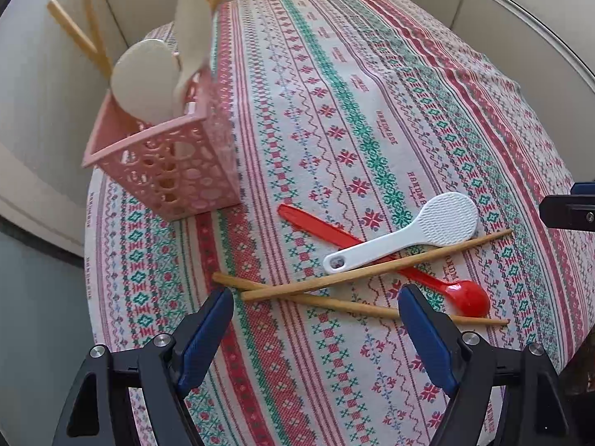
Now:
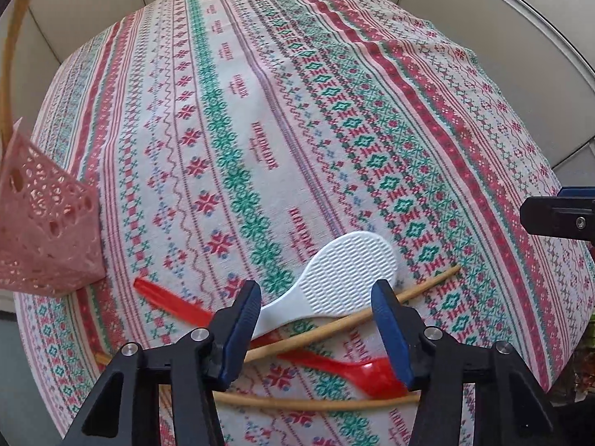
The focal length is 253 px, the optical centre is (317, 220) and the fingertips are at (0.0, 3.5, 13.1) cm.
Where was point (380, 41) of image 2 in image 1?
[453, 69]
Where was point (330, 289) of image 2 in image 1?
[436, 226]
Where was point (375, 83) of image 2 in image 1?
[453, 100]
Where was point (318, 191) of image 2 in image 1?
[425, 164]
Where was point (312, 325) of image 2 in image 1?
[423, 250]
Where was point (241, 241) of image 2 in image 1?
[375, 187]
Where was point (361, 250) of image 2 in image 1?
[455, 204]
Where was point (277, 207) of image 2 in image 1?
[399, 169]
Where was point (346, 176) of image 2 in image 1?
[441, 157]
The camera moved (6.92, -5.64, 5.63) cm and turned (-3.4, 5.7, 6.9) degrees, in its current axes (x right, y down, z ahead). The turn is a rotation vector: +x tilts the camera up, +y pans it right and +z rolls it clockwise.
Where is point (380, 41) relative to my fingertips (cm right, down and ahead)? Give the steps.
Same point in image 1: (453, 69)
Lens distortion: too large to triangulate
Depth by eye ≈ 21.3 cm
Right of the camera ≈ 6.7 cm
Down from the camera ≈ -19.0 cm
From the fingertips = (right, down, depth) − fingertips = (6.7, -19.0, 21.3) − (0.0, 3.5, 13.1) = (6.7, -22.5, 8.2) cm
Between the fingers? no
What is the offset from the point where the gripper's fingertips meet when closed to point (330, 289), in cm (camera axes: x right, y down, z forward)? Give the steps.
Same point in image 1: (436, 226)
Lens distortion: small
Without the rotation = (436, 226) rotated by (3.4, -5.7, -6.9) degrees = (406, 199)
Parallax in y = 199 − 289 = -90 px
Pixels from centre = 199 − 220 = -21 px
Depth = (focal length × move down − pixels from centre × move ahead) / parallax = (253 × (-5.64) − (-21) × 5.63) / (-90) = (-1426.92 − (-118.23)) / (-90) = -1308.69 / (-90) = 14.5 cm
Right of the camera = (x − centre x) × depth / focal length = (330 − 317) × 14.5 / 253 = 0.7 cm
Down from the camera = (y − centre y) × depth / focal length = (289 − 220) × 14.5 / 253 = 4.0 cm
From the fingertips = (right, down, depth) − fingertips = (0.7, 4.0, 14.5) − (0.0, 3.5, 13.1) = (0.7, 0.5, 1.4) cm
Between the fingers? maybe
